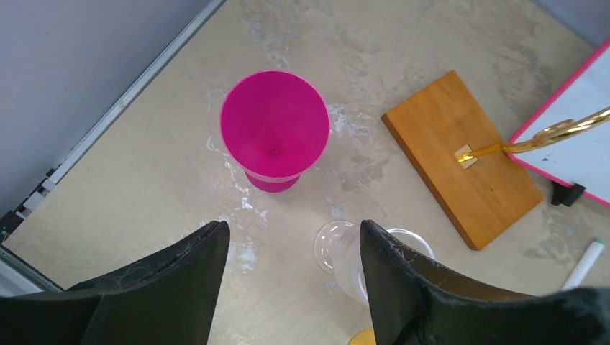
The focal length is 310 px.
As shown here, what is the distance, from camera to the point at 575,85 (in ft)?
1.091

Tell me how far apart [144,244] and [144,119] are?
15.3 centimetres

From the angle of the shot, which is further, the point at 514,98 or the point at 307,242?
the point at 514,98

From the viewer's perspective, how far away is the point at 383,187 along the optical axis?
1.324 feet

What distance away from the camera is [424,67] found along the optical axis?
43.4 centimetres

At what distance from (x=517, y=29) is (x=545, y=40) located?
0.157ft

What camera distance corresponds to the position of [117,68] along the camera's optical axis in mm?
379

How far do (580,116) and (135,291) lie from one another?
1.499 feet

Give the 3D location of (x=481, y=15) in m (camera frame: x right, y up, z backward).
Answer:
(0.258, 0.240, -0.458)

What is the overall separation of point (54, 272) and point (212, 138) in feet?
0.765

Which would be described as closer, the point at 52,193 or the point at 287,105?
the point at 287,105

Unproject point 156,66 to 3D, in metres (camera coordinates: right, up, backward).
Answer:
(-0.199, 0.141, -0.398)

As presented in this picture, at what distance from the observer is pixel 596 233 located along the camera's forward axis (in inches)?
16.93

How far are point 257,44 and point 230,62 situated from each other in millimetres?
44

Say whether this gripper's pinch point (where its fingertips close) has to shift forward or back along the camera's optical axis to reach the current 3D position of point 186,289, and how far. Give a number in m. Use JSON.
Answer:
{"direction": "back", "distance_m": 0.052}

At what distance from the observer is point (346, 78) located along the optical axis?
0.418m

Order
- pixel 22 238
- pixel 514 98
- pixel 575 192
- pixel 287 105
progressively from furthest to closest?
pixel 514 98
pixel 575 192
pixel 22 238
pixel 287 105

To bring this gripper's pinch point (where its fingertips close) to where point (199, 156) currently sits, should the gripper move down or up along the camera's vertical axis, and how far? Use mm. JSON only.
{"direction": "up", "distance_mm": 49}

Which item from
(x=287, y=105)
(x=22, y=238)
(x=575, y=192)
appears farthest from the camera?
(x=575, y=192)

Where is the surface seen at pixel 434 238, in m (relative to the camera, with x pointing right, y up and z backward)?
(0.164, -0.082, -0.402)

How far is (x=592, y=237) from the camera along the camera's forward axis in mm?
428

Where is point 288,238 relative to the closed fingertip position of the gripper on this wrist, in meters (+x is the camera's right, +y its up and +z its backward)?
(-0.018, -0.053, -0.233)

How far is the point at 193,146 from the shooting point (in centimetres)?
38.4

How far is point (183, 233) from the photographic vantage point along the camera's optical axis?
0.369 m

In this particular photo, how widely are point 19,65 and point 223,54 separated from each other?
205mm

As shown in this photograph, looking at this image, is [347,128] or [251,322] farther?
[347,128]

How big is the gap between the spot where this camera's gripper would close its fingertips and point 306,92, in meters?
0.128
